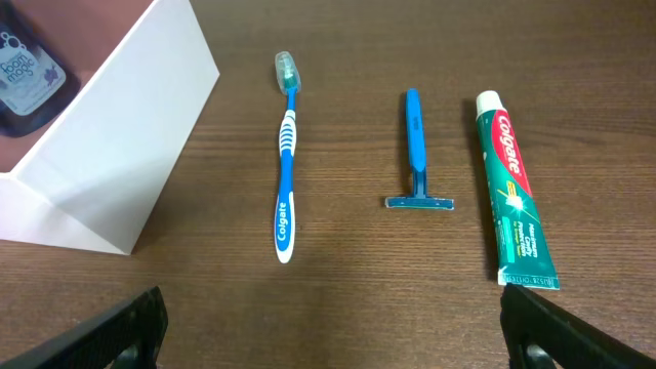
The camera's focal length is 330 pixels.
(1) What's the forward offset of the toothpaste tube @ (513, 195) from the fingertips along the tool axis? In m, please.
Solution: Roughly 0.112 m ahead of the tips.
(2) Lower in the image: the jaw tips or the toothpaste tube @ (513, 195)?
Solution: The jaw tips are lower in the image.
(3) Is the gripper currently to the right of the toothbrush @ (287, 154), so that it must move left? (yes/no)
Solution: Yes
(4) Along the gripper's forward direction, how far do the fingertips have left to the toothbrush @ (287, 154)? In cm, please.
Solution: The toothbrush @ (287, 154): 16.1 cm.
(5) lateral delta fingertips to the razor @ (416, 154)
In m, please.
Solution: It comes to 0.062 m right.
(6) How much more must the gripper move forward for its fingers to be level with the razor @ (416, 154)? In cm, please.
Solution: Still 14.6 cm.
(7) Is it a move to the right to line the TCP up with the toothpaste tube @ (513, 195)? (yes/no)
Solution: Yes
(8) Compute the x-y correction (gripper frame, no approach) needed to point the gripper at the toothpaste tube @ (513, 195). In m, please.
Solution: It's 0.116 m right and 0.021 m down.
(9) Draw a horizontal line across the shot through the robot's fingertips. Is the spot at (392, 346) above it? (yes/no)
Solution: No.
